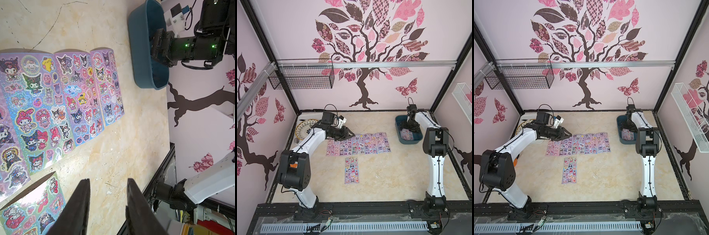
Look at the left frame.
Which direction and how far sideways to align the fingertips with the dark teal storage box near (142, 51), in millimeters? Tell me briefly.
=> Something like 105 mm to the right.
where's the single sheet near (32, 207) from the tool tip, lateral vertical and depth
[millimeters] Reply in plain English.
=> About 114 mm to the left, 126 mm down and 57 mm forward.
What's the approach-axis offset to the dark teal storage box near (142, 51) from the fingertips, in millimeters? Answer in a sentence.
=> That'd be 344 mm.
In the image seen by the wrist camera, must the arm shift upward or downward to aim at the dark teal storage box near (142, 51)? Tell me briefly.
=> Up in the wrist-cam view.
